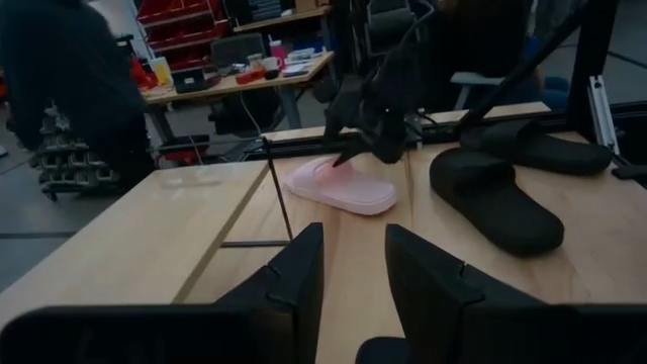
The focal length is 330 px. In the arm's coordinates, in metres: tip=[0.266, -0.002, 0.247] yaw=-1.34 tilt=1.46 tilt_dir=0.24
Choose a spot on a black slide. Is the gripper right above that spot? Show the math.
Black slide: pixel (470, 176)
Where the gripper would land: below the image
Offset right in the image ≈ 0.185 m
Offset up in the image ≈ 0.360 m
Image right, in the arm's axes = (cos(yaw), sin(yaw)) = (cos(-1.34), sin(-1.34)) = (0.229, -0.973)
Image up, in the arm's axes = (-sin(yaw), cos(yaw)) = (0.973, 0.229)
Move = offset right × image right + offset up × image up = 0.185 × (0.229, -0.973) + 0.360 × (0.973, 0.229) = (0.393, -0.098) m
Target = tip + move = (0.266, -0.002) + (0.393, -0.098) = (0.659, -0.100) m
Distance to move = √(0.393² + (-0.098)²) = 0.405 m
Lined up (within 0.02 m)? 0.405 ≥ 0.02, so no
